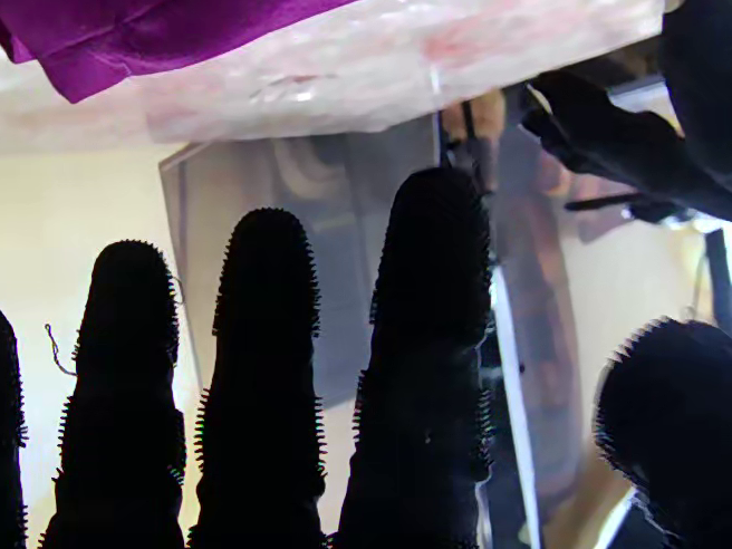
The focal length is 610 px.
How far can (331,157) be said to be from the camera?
91.5 centimetres

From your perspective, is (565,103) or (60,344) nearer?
(565,103)

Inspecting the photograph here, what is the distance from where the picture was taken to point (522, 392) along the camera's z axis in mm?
1619

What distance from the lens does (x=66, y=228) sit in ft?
1.966

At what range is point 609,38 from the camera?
653 millimetres

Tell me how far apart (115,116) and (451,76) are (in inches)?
13.82

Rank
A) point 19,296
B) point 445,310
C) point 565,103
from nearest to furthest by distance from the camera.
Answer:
point 445,310 → point 565,103 → point 19,296

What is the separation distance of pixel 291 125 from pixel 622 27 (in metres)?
0.357

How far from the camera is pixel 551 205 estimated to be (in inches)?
71.83

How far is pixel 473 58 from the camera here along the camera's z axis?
1.994 ft

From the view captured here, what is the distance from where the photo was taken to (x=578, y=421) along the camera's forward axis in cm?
182.4

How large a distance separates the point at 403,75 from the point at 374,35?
0.162 meters

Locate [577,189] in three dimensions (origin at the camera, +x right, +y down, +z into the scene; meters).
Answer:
(0.591, -0.243, 1.929)

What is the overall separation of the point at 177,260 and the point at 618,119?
0.577 meters

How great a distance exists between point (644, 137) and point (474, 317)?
0.468 ft

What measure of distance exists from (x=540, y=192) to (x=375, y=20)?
143.2 cm

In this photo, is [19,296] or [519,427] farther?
[519,427]

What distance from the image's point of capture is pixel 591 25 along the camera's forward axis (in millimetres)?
578

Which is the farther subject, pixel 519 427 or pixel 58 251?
pixel 519 427

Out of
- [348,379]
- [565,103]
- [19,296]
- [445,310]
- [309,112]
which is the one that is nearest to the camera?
[445,310]

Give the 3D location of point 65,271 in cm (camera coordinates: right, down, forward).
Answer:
(-31.5, -0.3, 59.8)

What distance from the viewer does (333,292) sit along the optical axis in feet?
3.001

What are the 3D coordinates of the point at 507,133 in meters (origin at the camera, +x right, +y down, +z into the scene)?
(0.349, -0.362, 1.697)
